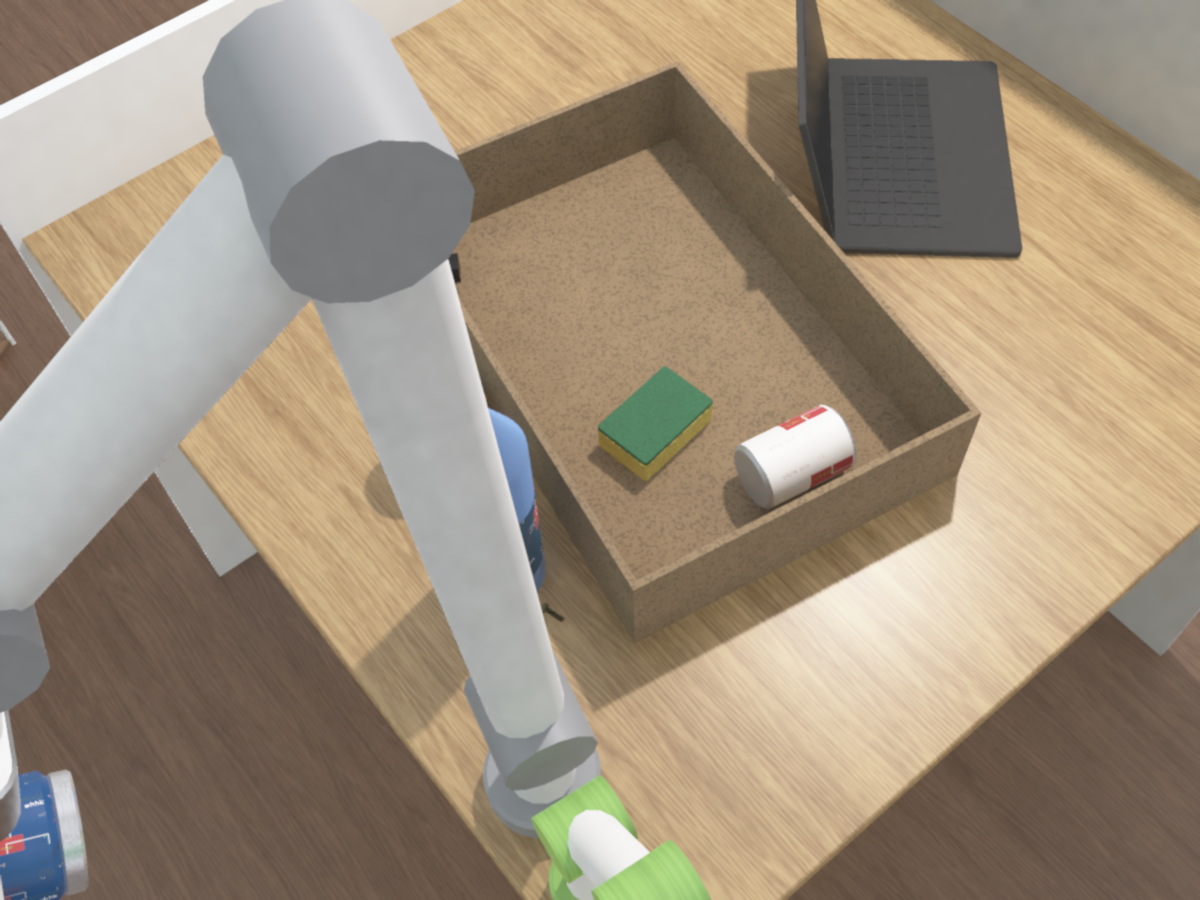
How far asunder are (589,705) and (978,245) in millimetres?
736

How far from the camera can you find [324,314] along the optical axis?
58.0 cm

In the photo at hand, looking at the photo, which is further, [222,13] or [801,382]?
[222,13]

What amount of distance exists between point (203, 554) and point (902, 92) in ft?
4.945

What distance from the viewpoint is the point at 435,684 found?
1292mm

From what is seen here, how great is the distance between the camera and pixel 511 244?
1595 mm

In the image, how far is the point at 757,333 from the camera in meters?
1.509

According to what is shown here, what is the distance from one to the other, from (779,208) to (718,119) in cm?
13.9

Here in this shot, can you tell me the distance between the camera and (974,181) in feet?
5.291

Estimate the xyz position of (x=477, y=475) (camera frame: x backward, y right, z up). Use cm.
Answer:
(-70.6, -6.7, -1.4)

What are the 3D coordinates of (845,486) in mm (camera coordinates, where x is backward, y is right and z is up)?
(-1270, 240, -36)

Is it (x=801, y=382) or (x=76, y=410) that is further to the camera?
(x=801, y=382)

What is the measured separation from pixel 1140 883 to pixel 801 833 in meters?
1.136

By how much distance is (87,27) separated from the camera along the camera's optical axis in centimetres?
324.9

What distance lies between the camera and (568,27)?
180.9 centimetres

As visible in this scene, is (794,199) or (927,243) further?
(927,243)

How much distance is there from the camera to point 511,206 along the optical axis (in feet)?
5.343
